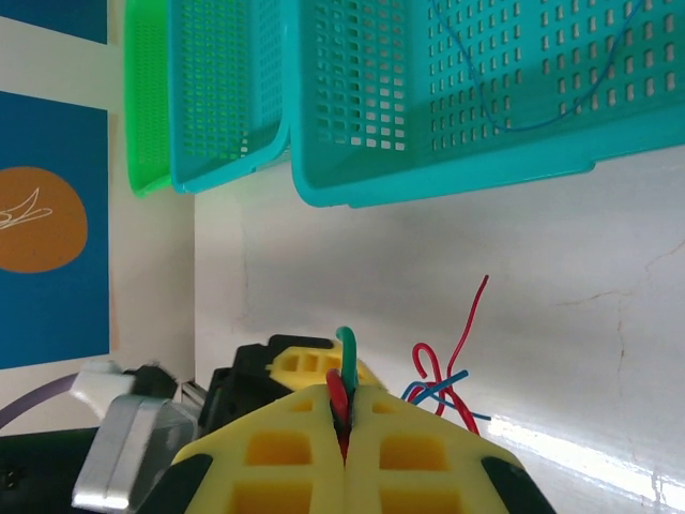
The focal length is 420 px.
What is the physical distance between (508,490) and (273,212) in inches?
19.44

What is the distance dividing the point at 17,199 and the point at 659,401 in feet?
2.580

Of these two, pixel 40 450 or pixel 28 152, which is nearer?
pixel 40 450

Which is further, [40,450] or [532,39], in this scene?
[532,39]

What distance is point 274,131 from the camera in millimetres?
512

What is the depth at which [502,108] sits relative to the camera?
287 millimetres

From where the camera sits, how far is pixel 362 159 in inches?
12.57

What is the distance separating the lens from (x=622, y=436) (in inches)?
9.36

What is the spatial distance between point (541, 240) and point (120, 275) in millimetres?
676

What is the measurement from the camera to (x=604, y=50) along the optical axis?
23.8 centimetres

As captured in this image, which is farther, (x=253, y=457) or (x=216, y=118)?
(x=216, y=118)

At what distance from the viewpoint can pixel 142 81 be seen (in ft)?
2.312

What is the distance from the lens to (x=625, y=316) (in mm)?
236

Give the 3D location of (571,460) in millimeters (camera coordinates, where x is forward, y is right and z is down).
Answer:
(260, 144, 127)

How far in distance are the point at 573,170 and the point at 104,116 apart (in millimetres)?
747

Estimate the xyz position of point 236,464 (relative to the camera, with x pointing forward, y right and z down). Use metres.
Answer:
(0.062, -0.015, 0.031)

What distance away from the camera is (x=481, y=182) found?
19.1 cm
